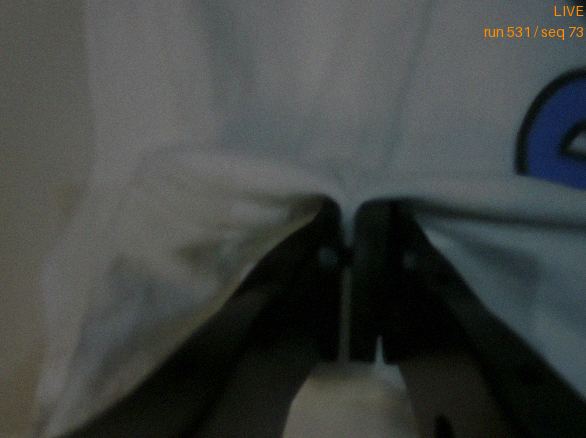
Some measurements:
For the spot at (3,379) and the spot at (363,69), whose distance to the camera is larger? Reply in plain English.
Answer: Checking the spot at (3,379) against the spot at (363,69), the farther from the camera turns out to be the spot at (3,379).
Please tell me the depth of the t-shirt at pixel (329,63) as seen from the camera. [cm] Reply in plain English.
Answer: The camera is separated from the t-shirt at pixel (329,63) by 12.6 cm.
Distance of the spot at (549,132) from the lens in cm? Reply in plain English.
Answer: Along the camera's viewing axis, the spot at (549,132) is 11.8 cm out.
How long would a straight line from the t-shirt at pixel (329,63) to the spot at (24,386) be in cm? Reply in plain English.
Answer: The distance from the t-shirt at pixel (329,63) to the spot at (24,386) is 15.3 cm.
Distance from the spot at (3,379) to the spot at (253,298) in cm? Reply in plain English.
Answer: Measured in 3D, the distance from the spot at (253,298) to the spot at (3,379) is 12.9 cm.
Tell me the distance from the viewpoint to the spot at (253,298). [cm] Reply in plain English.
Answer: Along the camera's viewing axis, the spot at (253,298) is 8.1 cm out.
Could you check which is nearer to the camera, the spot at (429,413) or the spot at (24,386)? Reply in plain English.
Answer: Depth-wise, of the spot at (429,413) and the spot at (24,386), the nearer is the spot at (429,413).
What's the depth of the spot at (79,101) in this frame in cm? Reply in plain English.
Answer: The distance from the camera to the spot at (79,101) is 14.9 cm.
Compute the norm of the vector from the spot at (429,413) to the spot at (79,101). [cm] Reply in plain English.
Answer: A string stretched from the spot at (429,413) to the spot at (79,101) would measure 14.3 cm.
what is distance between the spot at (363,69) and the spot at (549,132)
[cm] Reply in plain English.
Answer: Straight-line distance, the spot at (363,69) to the spot at (549,132): 6.2 cm.
